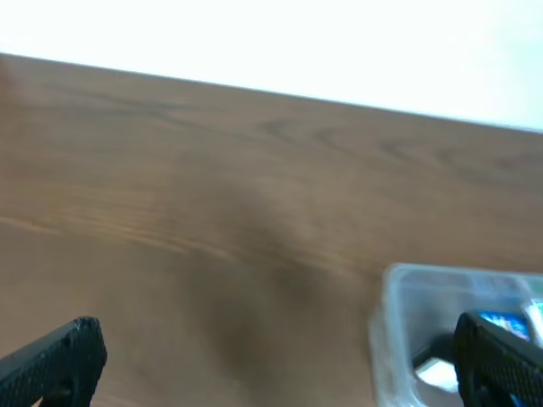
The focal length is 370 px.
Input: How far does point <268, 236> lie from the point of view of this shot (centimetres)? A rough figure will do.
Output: Around 47 centimetres.
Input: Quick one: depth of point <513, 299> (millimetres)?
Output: Around 386 millimetres.
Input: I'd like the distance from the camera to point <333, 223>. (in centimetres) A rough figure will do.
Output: Around 50 centimetres.
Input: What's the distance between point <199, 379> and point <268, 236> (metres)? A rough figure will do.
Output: Around 0.19 metres.
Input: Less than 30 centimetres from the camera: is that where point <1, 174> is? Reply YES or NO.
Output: NO.
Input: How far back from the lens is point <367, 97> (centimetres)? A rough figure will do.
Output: Around 65 centimetres.
